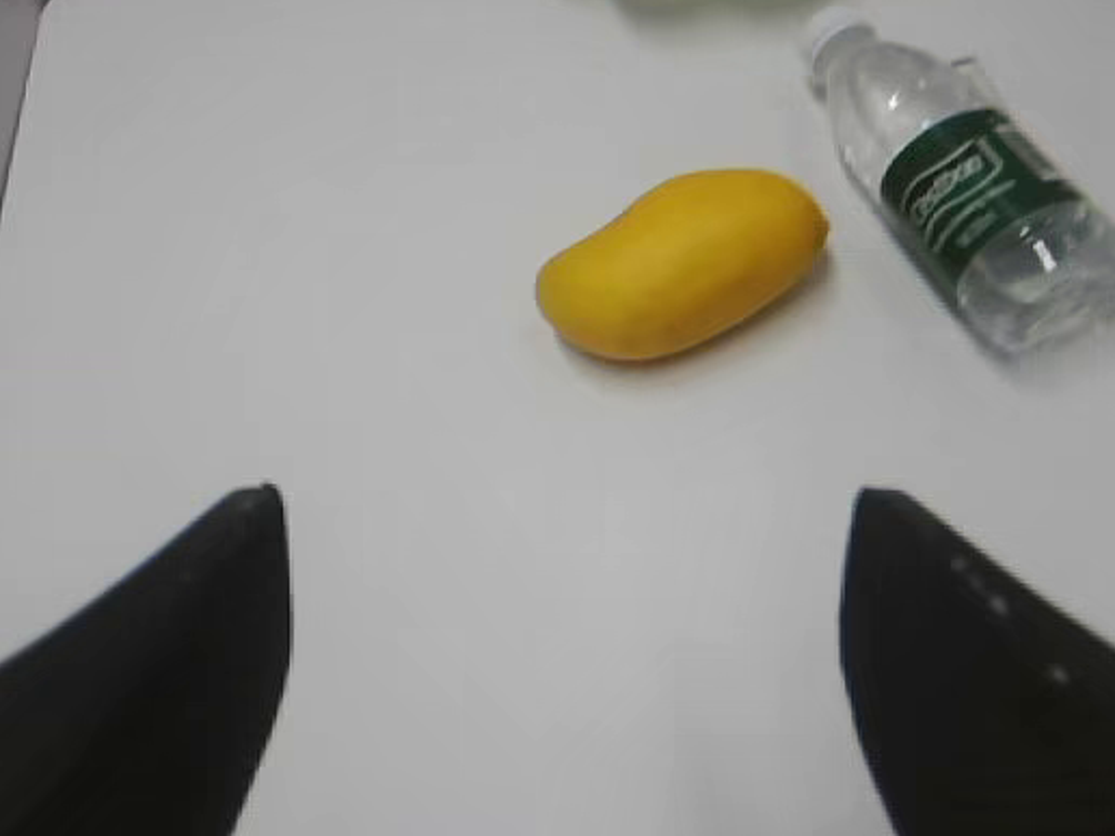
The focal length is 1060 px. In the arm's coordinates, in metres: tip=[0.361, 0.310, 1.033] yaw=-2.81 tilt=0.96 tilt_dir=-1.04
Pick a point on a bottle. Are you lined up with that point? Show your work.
Bottle: at (1023, 253)
Going straight down, the gripper lands at: (778, 833)
Offset right in the picture ≈ 0.108 m
Offset up in the picture ≈ 0.176 m
Picture right, in the arm's axes = (cos(yaw), sin(yaw)) = (cos(-2.81), sin(-2.81)) = (-0.946, -0.326)
Picture up, in the arm's axes = (-sin(yaw), cos(yaw)) = (0.326, -0.946)
Move = offset right × picture right + offset up × picture up = 0.108 × (-0.946, -0.326) + 0.176 × (0.326, -0.946) = (-0.045, -0.202) m
Target = tip + move = (0.361, 0.310) + (-0.045, -0.202) = (0.316, 0.108) m
Length of the move = √((-0.045)² + (-0.202)²) = 0.207 m
Lined up (within 0.02 m)? 0.207 ≥ 0.02, so no
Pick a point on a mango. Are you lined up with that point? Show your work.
Mango: at (712, 243)
Going straight down, the gripper lands at: (778, 833)
Offset right in the picture ≈ 0.002 m
Offset up in the picture ≈ 0.196 m
Picture right, in the arm's axes = (cos(yaw), sin(yaw)) = (cos(-2.81), sin(-2.81)) = (-0.946, -0.326)
Picture up, in the arm's axes = (-sin(yaw), cos(yaw)) = (0.326, -0.946)
Move = offset right × picture right + offset up × picture up = 0.002 × (-0.946, -0.326) + 0.196 × (0.326, -0.946) = (0.062, -0.186) m
Target = tip + move = (0.361, 0.310) + (0.062, -0.186) = (0.423, 0.124) m
Length of the move = √(0.062² + (-0.186)²) = 0.196 m
Lined up (within 0.02 m)? 0.196 ≥ 0.02, so no
